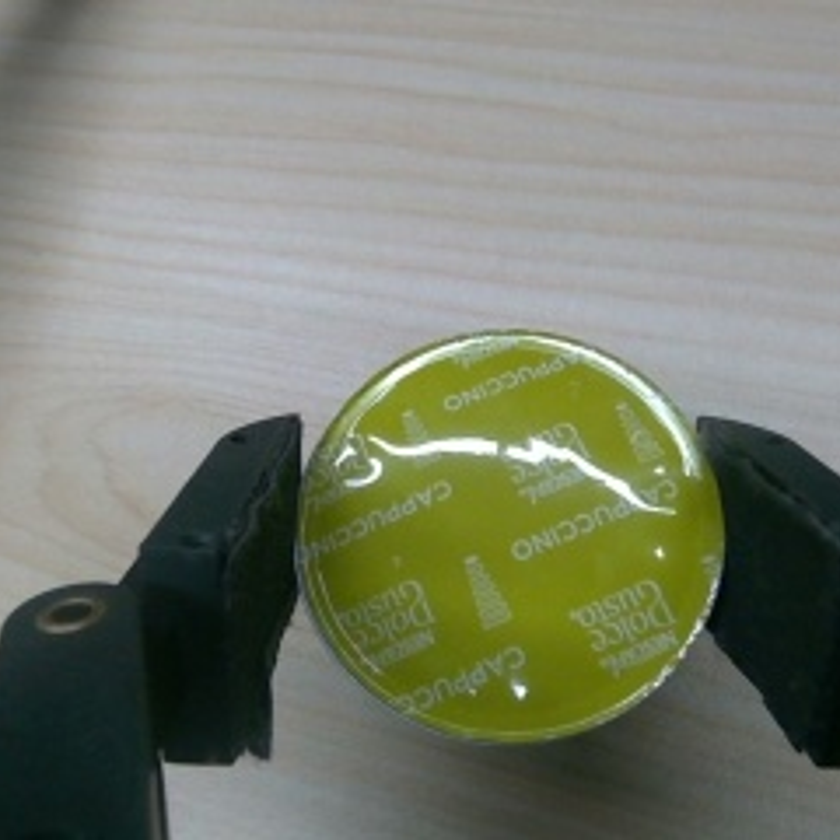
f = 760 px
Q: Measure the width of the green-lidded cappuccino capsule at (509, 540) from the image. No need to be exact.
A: 5 cm
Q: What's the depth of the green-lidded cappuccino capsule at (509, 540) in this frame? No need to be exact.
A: 9 cm
